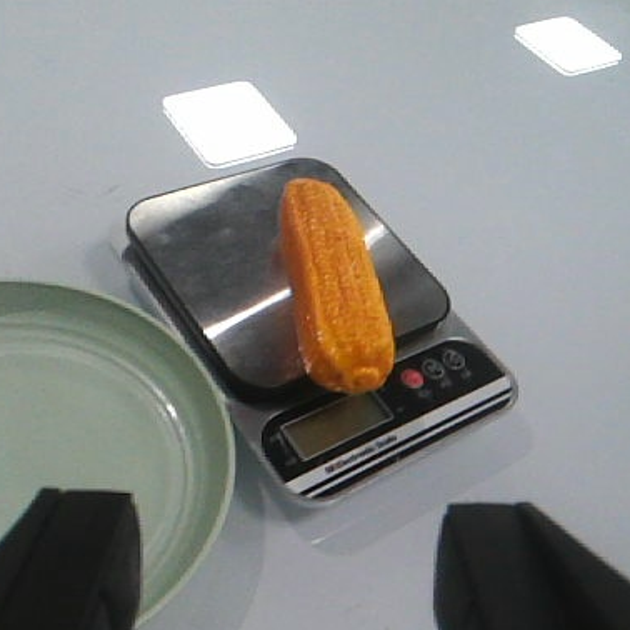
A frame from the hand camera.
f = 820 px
Exceeds 3 cm in width: the corn? True or false?
True.

Give me the depth of the corn. Answer in centimetres. Tell me briefly.
The range from the camera to the corn is 36.6 cm.

